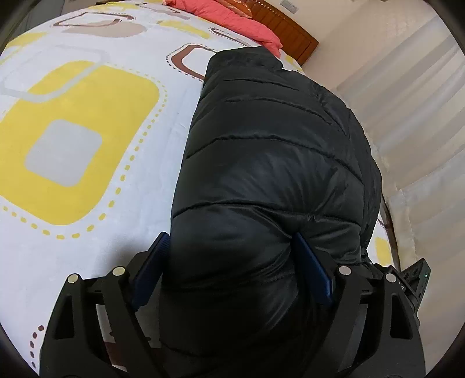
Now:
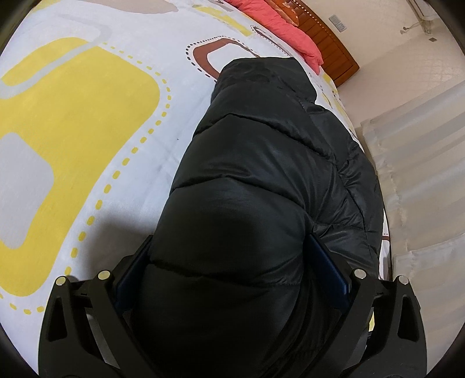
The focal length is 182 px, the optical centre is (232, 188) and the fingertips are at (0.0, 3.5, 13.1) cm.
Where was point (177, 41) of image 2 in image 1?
[156, 53]
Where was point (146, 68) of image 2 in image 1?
[144, 75]
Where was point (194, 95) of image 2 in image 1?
[181, 88]
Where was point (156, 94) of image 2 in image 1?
[156, 90]
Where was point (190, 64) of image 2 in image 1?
[172, 69]
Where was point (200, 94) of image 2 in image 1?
[184, 86]
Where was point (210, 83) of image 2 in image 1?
[189, 79]
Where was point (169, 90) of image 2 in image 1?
[164, 86]
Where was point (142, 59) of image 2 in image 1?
[139, 70]
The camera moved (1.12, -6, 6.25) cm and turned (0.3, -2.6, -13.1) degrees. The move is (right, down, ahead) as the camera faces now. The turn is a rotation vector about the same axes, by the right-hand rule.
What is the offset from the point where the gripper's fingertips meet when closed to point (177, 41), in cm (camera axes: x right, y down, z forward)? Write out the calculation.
Same point in image 1: (156, 53)
Lens distortion: too large to triangulate
Depth by eye: about 18.8 cm
Right of the camera: about -8.1 cm
Down from the camera: about -21.4 cm
From the fingertips = (right, down, depth) - fingertips = (-8.1, -21.4, 18.8) - (0.0, 3.5, 13.1) = (-8.1, -24.9, 5.7) cm
Between the fingers? no
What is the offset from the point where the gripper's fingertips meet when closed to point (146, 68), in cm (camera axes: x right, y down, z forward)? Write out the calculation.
Same point in image 1: (144, 75)
Lens distortion: too large to triangulate
Depth by eye: about 14.0 cm
Right of the camera: about -8.9 cm
Down from the camera: about -12.4 cm
From the fingertips = (right, down, depth) - fingertips = (-8.9, -12.4, 14.0) - (0.0, 3.5, 13.1) = (-8.9, -15.9, 0.9) cm
Between the fingers? no
